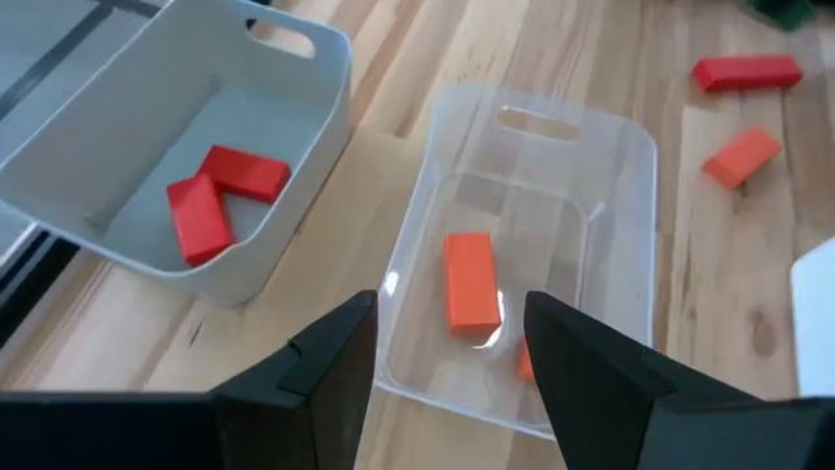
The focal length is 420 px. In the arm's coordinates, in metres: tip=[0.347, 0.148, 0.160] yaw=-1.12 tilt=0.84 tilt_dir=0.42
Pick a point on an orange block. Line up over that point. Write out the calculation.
Orange block: at (467, 248)
Spot straight below the gripper: (429, 401)
Error right in the image ≈ 0.024 m
Error up in the image ≈ 0.087 m
Image right, in the arm's axes = (cos(yaw), sin(yaw)) = (cos(-1.12), sin(-1.12)) = (0.436, -0.900)
Image up, in the arm's axes = (-sin(yaw), cos(yaw)) = (0.900, 0.436)
Move = error right * image right + error up * image up = 0.024 * (0.436, -0.900) + 0.087 * (0.900, 0.436) = (0.089, 0.016) m
Target = tip + move = (0.347, 0.148) + (0.089, 0.016) = (0.436, 0.164) m
Length of the move = sqrt(0.089^2 + 0.016^2) = 0.090 m
Lined up before moving (within 0.02 m)? 0.090 >= 0.02, so no
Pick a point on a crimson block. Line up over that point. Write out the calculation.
Crimson block: at (744, 72)
Spot straight below the gripper: (429, 401)
Error right in the image ≈ 0.294 m
Error up in the image ≈ 0.282 m
Image right, in the arm's axes = (cos(yaw), sin(yaw)) = (cos(-1.12), sin(-1.12)) = (0.436, -0.900)
Image up, in the arm's axes = (-sin(yaw), cos(yaw)) = (0.900, 0.436)
Move = error right * image right + error up * image up = 0.294 * (0.436, -0.900) + 0.282 * (0.900, 0.436) = (0.382, -0.142) m
Target = tip + move = (0.347, 0.148) + (0.382, -0.142) = (0.729, 0.006) m
Length of the move = sqrt(0.382^2 + (-0.142)^2) = 0.408 m
Lined up before moving (within 0.02 m)? 0.408 >= 0.02, so no
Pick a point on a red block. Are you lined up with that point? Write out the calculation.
Red block: at (196, 201)
Spot straight below the gripper: (429, 401)
Error right in the image ≈ -0.154 m
Error up in the image ≈ 0.119 m
Image right, in the arm's axes = (cos(yaw), sin(yaw)) = (cos(-1.12), sin(-1.12)) = (0.436, -0.900)
Image up, in the arm's axes = (-sin(yaw), cos(yaw)) = (0.900, 0.436)
Move = error right * image right + error up * image up = -0.154 * (0.436, -0.900) + 0.119 * (0.900, 0.436) = (0.040, 0.190) m
Target = tip + move = (0.347, 0.148) + (0.040, 0.190) = (0.387, 0.338) m
Length of the move = sqrt(0.040^2 + 0.190^2) = 0.194 m
Lined up (within 0.02 m)? 0.194 >= 0.02, so no
